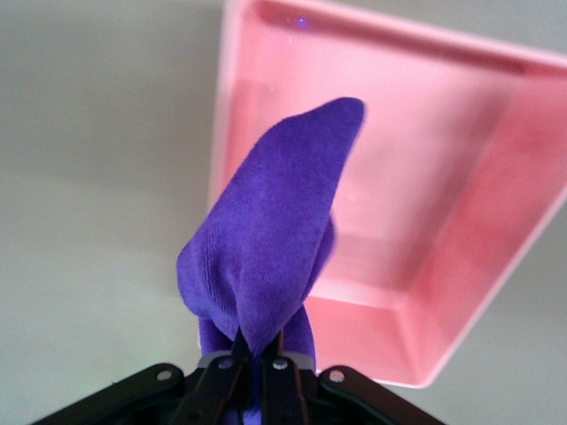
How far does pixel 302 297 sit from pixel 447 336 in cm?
23.7

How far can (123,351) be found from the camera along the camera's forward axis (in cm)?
52.8

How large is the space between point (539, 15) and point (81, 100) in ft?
1.30

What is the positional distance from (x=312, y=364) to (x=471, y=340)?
437 millimetres

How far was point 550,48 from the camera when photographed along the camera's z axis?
0.912ft

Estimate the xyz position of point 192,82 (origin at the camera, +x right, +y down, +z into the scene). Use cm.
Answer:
(-8.4, -11.8, 30.7)

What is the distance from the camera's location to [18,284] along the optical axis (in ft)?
1.50

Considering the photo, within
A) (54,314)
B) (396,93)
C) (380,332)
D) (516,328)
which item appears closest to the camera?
(396,93)

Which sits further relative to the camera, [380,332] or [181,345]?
[181,345]

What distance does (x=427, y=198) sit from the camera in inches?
13.94

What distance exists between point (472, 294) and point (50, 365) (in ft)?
2.07

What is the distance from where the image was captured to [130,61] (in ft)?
0.98

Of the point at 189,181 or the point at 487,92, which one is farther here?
the point at 189,181

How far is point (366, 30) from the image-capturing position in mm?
274

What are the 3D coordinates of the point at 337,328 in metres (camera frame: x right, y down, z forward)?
(0.061, 0.135, 0.401)

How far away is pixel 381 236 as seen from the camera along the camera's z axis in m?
0.38

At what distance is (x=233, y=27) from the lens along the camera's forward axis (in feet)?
0.66

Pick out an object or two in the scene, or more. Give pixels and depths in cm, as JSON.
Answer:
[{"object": "cloth", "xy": [270, 243], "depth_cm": 15.2}, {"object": "pink bin", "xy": [442, 187], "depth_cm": 34.6}]
